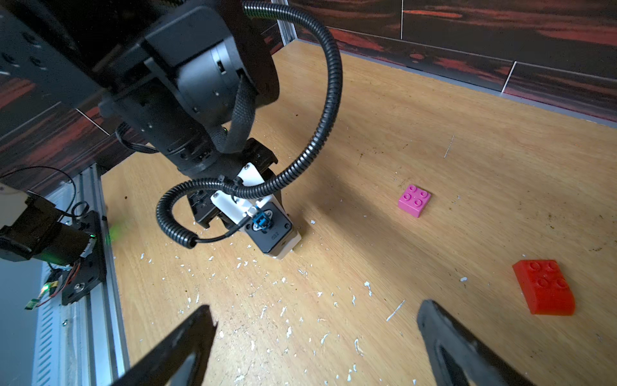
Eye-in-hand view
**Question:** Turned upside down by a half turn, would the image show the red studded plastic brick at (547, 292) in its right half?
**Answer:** No

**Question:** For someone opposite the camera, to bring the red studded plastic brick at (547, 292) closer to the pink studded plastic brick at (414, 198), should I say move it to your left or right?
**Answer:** Right

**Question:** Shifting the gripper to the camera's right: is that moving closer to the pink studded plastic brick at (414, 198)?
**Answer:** Yes

